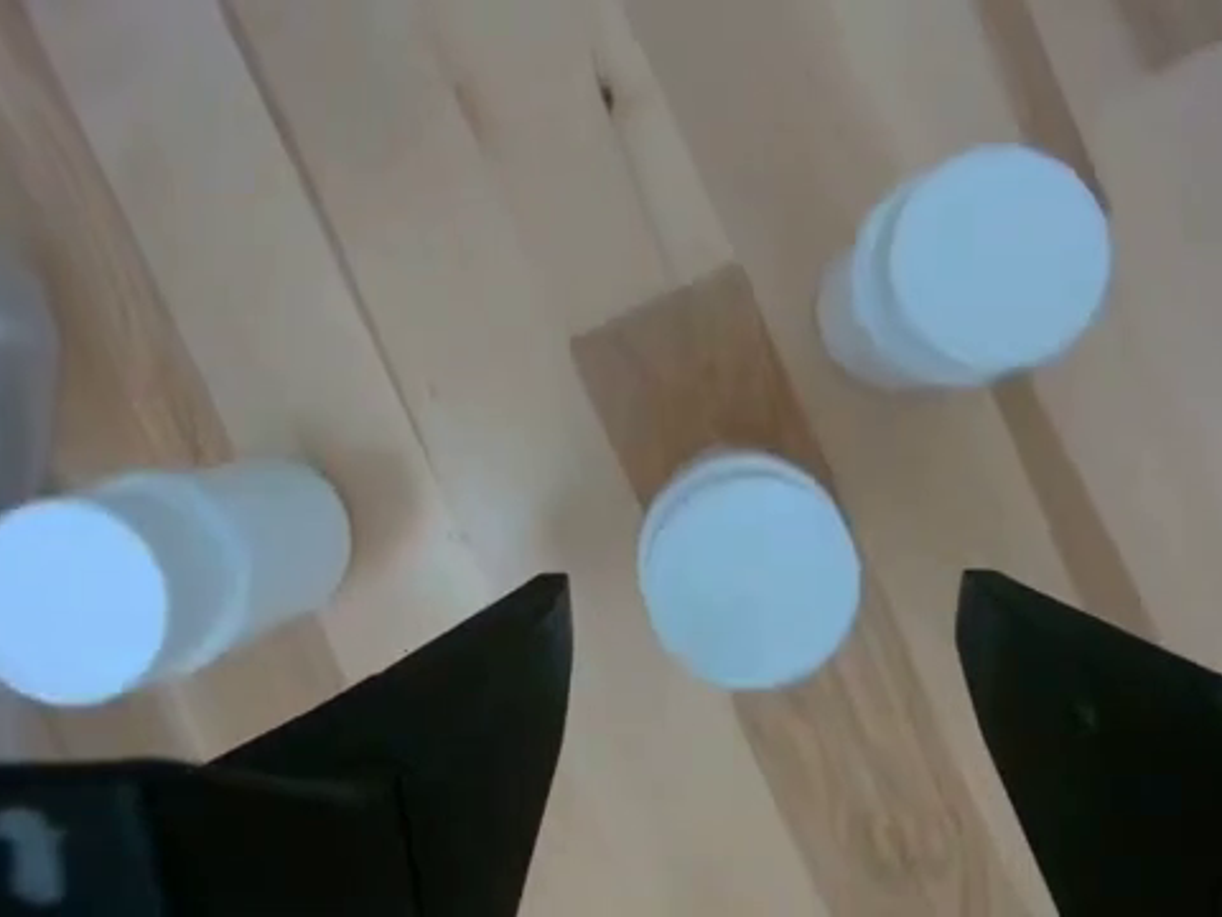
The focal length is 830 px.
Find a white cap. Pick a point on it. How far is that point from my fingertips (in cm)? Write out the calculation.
Where the fingertips would meet: pixel (775, 611), depth ~ 11.0 cm
White cap: pixel (747, 556), depth ~ 13.4 cm
Forward = object depth - fingertip depth = 13.4 - 11.0 = 2.4 cm
Right of the fingertips ~ -0.2 cm
Down from the fingertips ~ -0.5 cm
Total distance = sqrt(forward**2 + right**2 + down**2) = sqrt(2.4**2 + (-0.2)**2 + (-0.5)**2) = 2.5 cm
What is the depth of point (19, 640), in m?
0.138
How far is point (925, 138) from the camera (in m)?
0.198
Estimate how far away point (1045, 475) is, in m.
0.202
